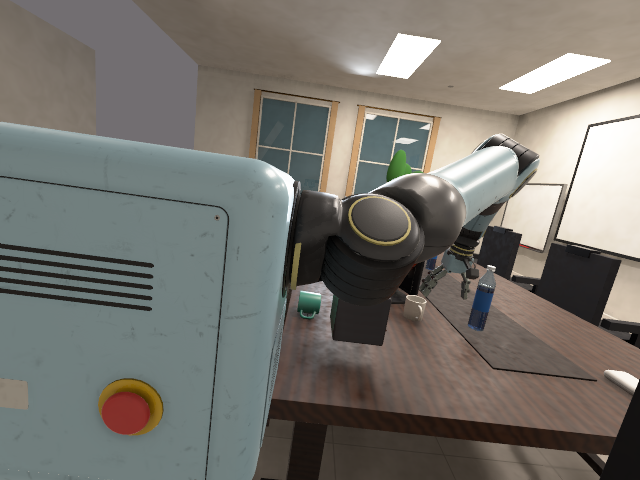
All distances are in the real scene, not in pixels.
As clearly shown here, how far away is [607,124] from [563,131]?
941mm

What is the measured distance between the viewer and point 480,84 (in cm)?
500.4

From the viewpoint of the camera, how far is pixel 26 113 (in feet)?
15.90

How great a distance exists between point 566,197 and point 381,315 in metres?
5.50

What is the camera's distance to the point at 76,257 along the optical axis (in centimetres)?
20.1

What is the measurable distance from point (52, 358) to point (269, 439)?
1.61m

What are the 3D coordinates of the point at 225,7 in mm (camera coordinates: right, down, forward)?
(-1201, -2954, 3732)

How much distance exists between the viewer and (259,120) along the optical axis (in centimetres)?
620.8

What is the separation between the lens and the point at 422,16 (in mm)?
3332

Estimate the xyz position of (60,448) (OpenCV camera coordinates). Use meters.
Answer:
(-0.200, 0.161, 0.226)

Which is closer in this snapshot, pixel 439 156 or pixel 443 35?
pixel 443 35

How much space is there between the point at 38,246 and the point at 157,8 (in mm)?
5340

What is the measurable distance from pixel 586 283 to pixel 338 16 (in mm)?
3762

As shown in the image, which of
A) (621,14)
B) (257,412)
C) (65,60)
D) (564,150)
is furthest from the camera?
(65,60)

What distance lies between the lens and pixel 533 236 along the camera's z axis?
17.398 feet

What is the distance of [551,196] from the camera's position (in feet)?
16.48

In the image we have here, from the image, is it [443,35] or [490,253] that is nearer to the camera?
[490,253]

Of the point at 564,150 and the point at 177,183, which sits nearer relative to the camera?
the point at 177,183

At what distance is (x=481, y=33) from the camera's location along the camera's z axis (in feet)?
11.48

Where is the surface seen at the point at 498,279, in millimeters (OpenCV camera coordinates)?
(1384, 306, 2278)

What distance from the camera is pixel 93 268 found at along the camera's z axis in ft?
0.66

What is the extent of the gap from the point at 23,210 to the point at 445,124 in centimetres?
726.1

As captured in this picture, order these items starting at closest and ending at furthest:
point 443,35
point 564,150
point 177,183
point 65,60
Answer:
point 177,183
point 443,35
point 564,150
point 65,60
